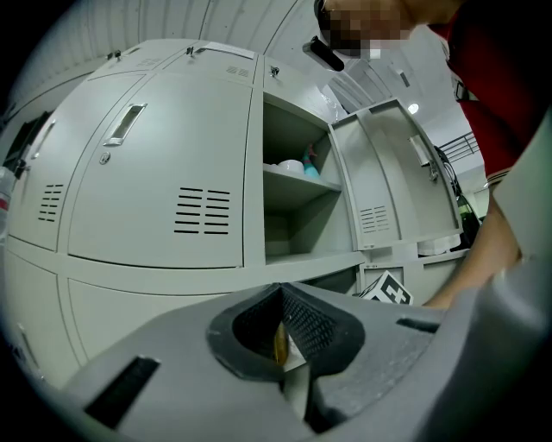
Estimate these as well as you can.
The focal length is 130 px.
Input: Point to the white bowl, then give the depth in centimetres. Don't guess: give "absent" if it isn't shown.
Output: [291, 166], 39.6 centimeters
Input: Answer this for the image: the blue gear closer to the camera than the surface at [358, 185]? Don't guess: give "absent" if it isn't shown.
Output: absent
